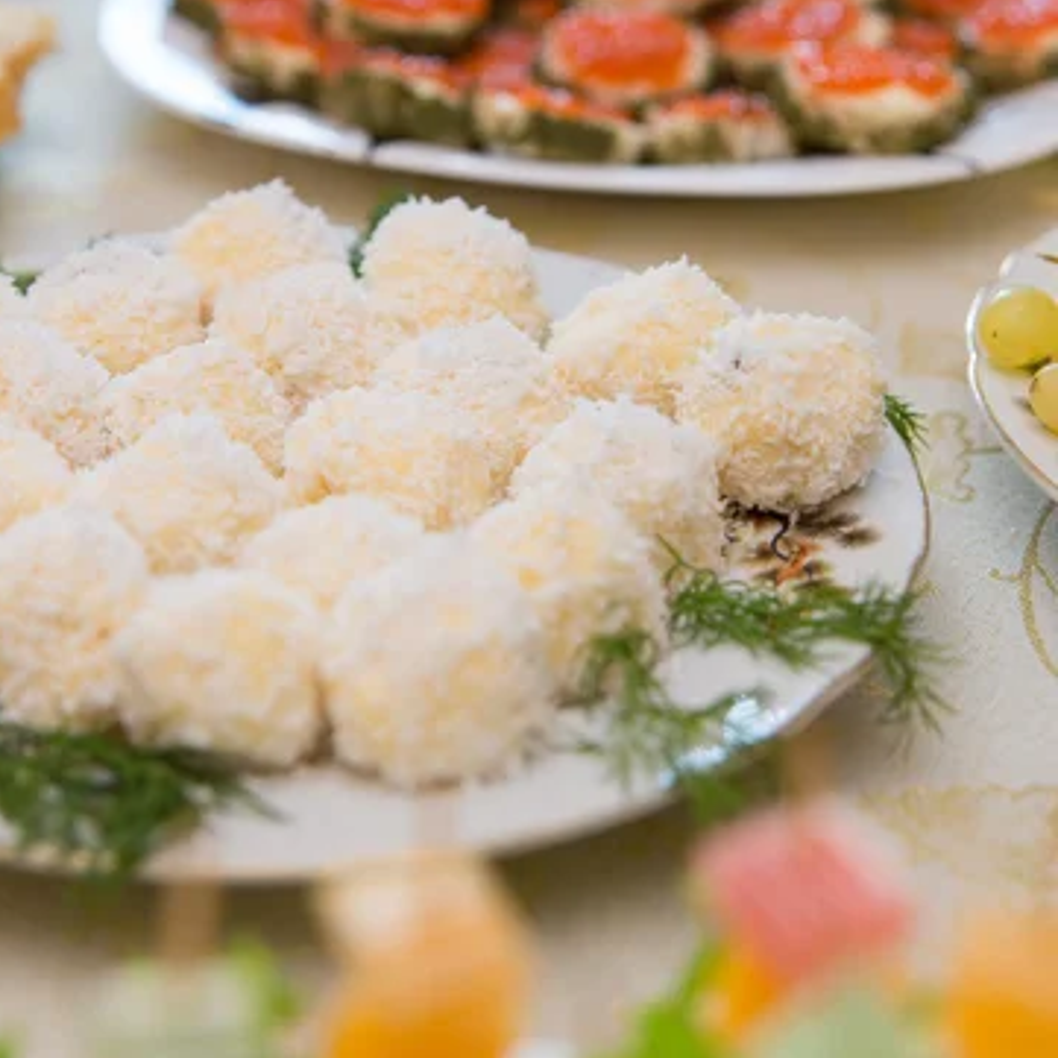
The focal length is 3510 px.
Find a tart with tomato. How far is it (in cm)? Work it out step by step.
Position in the image: (871, 98)
Edges: (778, 89), (971, 106)
Apparent span = √((971 − 778)² + (106 − 89)²) = 194 px
True span ≈ 4.2 cm
Depth = focal length × true span ÷ apparent span = 3510 × 4.2 ÷ 194 = 76.0 cm
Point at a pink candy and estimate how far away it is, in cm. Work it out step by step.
Position in the image: (804, 889)
Edges: (696, 860), (909, 918)
Apparent span = √((909 − 696)² + (918 − 860)²) = 221 px
True span ≈ 2.4 cm
Depth = focal length × true span ÷ apparent span = 3510 × 2.4 ÷ 221 = 38.1 cm
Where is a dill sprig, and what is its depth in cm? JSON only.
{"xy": [74, 786], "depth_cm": 50.2}
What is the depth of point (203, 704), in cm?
50.3
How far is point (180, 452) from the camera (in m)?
0.55
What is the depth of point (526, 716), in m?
0.51
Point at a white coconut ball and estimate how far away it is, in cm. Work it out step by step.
Position in the image: (435, 666)
Edges: (408, 786), (467, 537)
Apparent span = √((467 − 408)² + (786 − 537)²) = 256 px
True span ≈ 3.7 cm
Depth = focal length × true span ÷ apparent span = 3510 × 3.7 ÷ 256 = 50.7 cm
